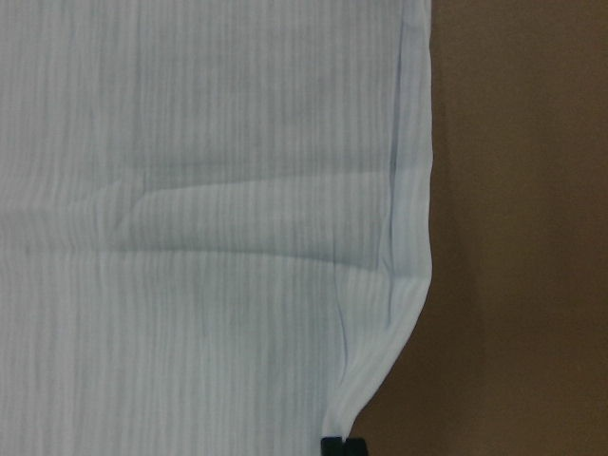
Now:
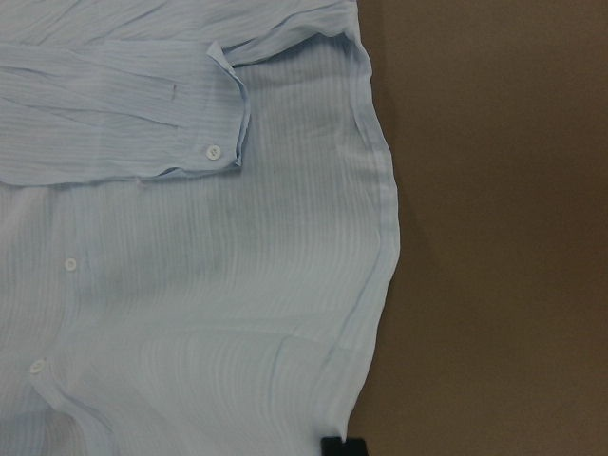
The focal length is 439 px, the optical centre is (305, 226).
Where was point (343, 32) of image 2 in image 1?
out of view
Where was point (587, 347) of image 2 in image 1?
out of view
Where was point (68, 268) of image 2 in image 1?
out of view
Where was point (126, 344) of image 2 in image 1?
out of view
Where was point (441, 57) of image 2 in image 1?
out of view
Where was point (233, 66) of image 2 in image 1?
out of view
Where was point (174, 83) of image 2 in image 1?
out of view
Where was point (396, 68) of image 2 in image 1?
out of view
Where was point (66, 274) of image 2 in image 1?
out of view
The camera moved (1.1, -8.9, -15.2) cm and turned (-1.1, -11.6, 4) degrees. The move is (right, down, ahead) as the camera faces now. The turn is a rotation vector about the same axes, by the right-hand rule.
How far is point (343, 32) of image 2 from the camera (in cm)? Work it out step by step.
Match in image 1: out of view, so can't triangulate
Depth ~ 33.7 cm
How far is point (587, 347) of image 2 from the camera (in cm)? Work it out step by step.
Match in image 1: out of view, so can't triangulate
Depth ~ 29.8 cm
